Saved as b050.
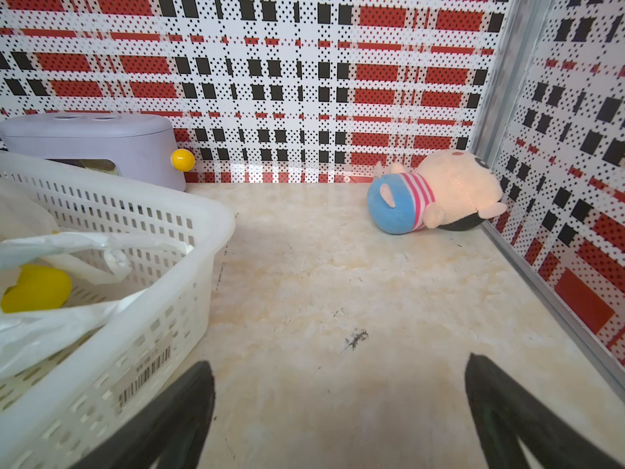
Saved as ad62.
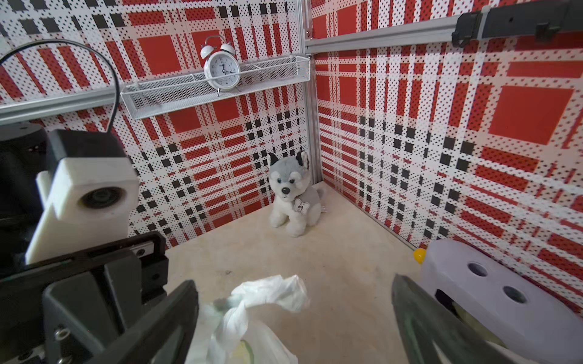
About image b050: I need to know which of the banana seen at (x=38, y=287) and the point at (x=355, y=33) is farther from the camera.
point at (x=355, y=33)

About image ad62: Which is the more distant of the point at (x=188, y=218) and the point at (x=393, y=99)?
point at (x=188, y=218)

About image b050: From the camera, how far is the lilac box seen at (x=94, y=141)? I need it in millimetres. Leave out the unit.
366

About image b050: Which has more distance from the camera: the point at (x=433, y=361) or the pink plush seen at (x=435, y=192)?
pink plush seen at (x=435, y=192)

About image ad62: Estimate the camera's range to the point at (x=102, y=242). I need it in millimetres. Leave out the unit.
160

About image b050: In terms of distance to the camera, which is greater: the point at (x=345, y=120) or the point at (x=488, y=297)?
point at (x=345, y=120)

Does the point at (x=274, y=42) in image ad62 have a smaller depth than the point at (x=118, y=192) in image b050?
No

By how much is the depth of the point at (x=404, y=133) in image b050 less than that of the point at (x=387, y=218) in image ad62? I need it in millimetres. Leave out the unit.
165

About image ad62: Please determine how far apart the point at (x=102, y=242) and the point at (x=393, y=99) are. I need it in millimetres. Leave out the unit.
532

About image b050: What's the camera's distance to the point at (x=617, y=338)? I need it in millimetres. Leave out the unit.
249

